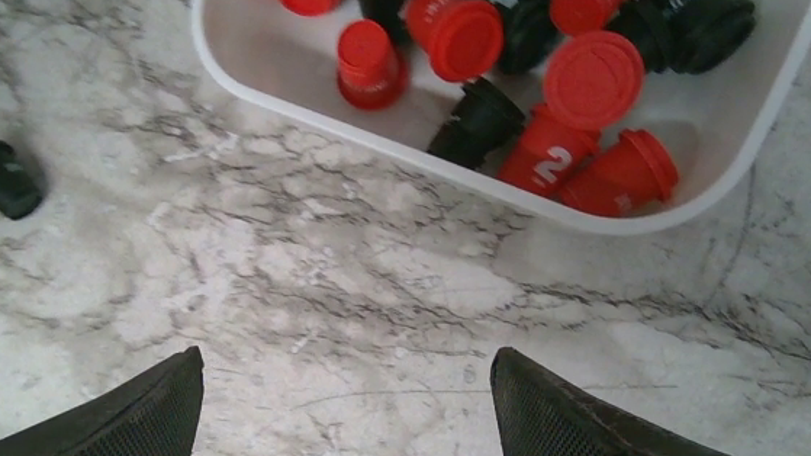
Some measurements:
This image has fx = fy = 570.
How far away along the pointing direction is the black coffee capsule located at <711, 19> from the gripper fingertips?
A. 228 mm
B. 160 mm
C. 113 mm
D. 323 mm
B
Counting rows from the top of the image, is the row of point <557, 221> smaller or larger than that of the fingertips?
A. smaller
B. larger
A
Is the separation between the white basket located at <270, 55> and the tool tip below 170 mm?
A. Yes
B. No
B
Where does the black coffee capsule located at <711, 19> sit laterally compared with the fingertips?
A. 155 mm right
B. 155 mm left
A
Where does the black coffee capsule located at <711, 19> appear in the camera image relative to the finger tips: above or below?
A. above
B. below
A
